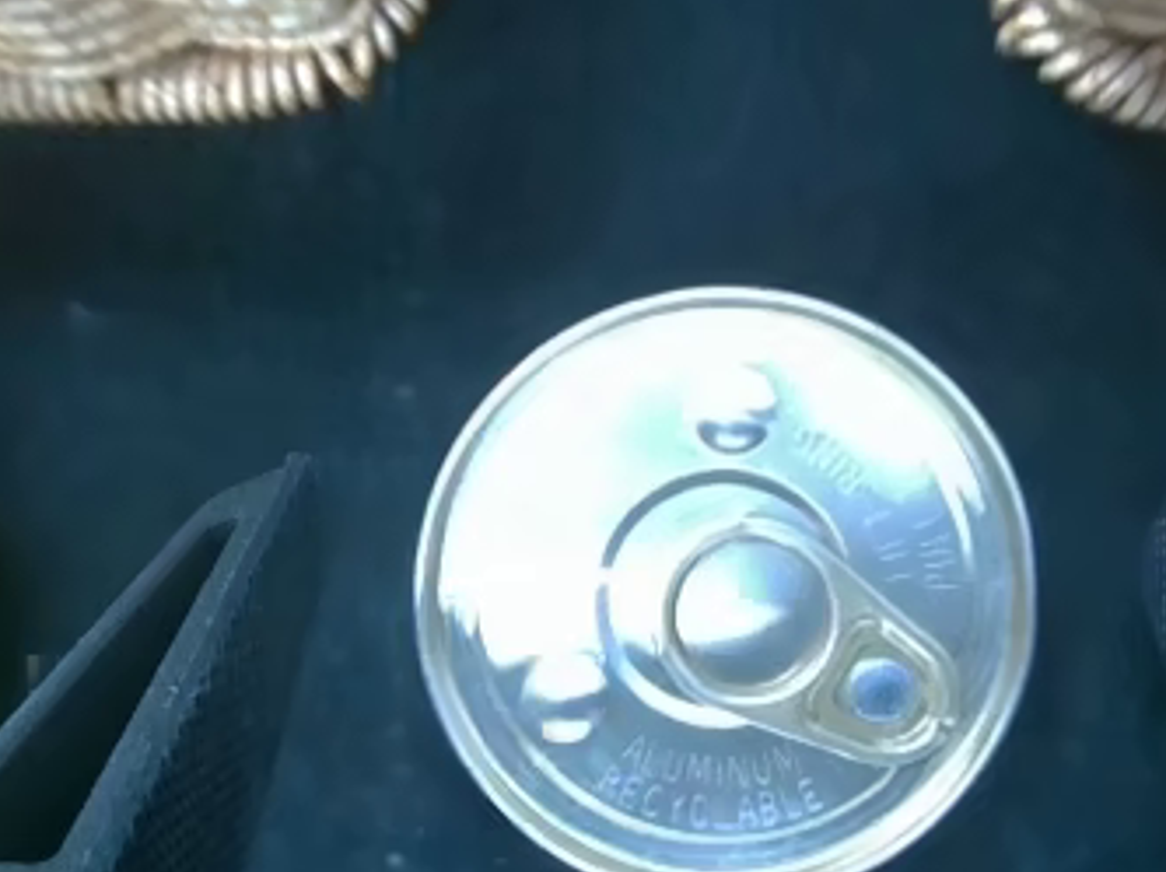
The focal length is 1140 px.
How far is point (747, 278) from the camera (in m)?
0.152
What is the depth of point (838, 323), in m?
0.118
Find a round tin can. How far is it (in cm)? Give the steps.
Location: (730, 562)
Endpoints: (418, 595), (1031, 595)
Apparent size = 1031 - 418 = 613 px
Actual size ≈ 6.5 cm
Distance from the camera = focal length · actual size / apparent size = 1140 · 6.5 / 613 = 12.1 cm
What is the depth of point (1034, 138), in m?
0.149
